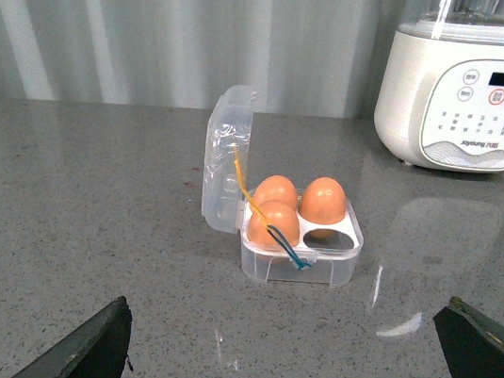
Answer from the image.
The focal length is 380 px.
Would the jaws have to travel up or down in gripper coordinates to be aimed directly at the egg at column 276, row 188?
Down.

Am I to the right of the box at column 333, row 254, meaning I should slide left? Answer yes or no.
No.

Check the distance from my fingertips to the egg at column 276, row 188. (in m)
0.239 m.

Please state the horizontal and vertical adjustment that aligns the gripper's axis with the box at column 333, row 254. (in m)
0.056 m right, 0.093 m down.

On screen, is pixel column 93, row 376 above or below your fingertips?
Below.

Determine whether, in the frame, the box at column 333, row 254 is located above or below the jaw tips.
Above.

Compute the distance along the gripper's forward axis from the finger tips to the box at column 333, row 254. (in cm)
16.8 cm.

